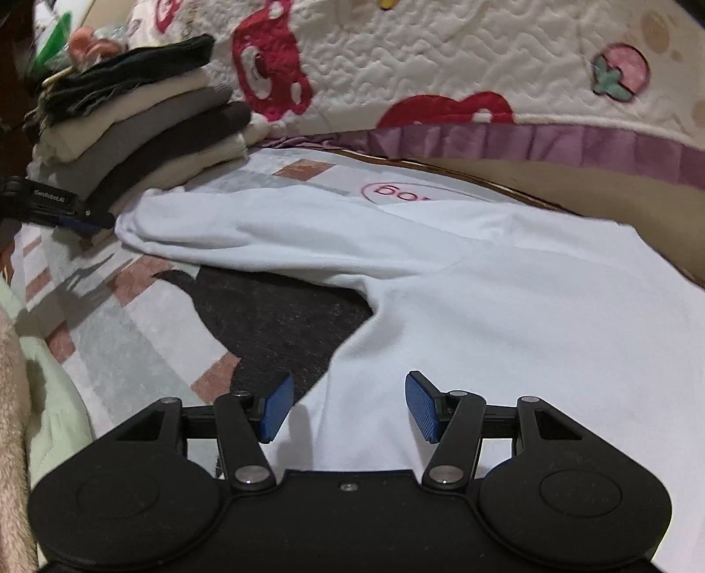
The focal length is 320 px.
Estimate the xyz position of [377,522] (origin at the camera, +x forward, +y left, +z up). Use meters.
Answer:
(0.046, -0.005, -0.036)

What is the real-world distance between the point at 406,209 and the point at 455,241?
0.07m

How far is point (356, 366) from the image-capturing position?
18.4cm

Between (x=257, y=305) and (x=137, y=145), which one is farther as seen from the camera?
(x=137, y=145)

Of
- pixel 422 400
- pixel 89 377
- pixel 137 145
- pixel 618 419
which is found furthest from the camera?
pixel 137 145

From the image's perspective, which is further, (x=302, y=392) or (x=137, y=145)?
(x=137, y=145)

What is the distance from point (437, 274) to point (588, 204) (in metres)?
0.24

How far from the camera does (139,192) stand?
39.5 centimetres

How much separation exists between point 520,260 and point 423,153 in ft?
0.75

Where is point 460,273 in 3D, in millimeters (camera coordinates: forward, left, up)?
(238, -85, 24)

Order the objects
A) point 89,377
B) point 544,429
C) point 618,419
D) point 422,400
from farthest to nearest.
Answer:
point 89,377 → point 618,419 → point 422,400 → point 544,429

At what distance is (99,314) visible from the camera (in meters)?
0.26

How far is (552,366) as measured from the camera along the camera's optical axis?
0.18m

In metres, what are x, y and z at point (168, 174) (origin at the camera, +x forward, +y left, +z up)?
(0.420, 0.272, 0.199)

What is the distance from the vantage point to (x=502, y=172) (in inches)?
13.67

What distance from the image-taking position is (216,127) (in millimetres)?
445

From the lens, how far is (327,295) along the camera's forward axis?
0.25 meters

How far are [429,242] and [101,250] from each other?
1.389 feet

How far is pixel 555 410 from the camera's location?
0.08m

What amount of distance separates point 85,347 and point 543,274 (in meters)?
0.41

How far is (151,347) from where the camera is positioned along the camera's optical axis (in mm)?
229

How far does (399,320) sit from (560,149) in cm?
27.9

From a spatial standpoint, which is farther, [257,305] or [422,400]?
[257,305]
